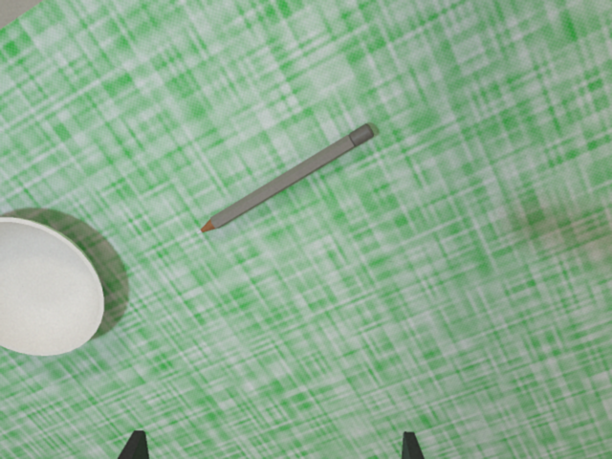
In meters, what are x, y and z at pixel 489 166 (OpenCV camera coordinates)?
(0.113, -0.038, 0.341)

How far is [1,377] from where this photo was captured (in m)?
0.44

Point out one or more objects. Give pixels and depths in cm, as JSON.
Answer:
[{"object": "bowl", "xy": [45, 290], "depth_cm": 39.4}, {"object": "pencil", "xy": [290, 177], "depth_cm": 34.2}]

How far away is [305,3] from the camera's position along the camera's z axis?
1.007 feet

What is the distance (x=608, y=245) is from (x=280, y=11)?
0.829ft

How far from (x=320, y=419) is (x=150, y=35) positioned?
30.3 centimetres

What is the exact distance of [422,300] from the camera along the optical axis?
1.263 ft

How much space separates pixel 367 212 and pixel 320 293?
6.9cm

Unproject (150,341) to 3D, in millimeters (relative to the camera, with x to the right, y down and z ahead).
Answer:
(-116, 84, 413)

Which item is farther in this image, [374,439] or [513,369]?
[374,439]

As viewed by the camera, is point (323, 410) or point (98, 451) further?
point (98, 451)

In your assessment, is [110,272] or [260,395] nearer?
[110,272]

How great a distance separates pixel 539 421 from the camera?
1.396ft

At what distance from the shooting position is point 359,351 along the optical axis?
407mm

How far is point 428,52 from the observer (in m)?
0.31

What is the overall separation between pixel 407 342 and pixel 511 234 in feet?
0.35

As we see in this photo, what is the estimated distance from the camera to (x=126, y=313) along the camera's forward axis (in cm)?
40.3

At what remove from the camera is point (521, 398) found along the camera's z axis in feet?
1.37
